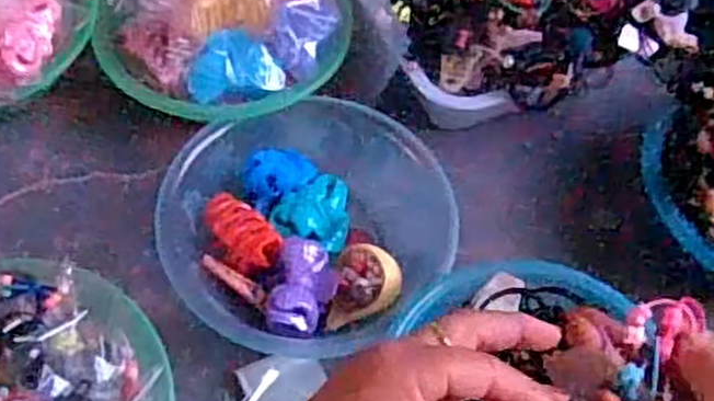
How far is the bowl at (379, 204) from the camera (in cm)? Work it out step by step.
Opposite edges: (152, 227), (459, 227)
Actual size ≈ 26.2 cm
Apparent size = 459 − 152 = 307 px
Focal length ≈ 820 px
Depth = focal length × actual size ÷ apparent size = 820 × 26.2 ÷ 307 = 70.0 cm
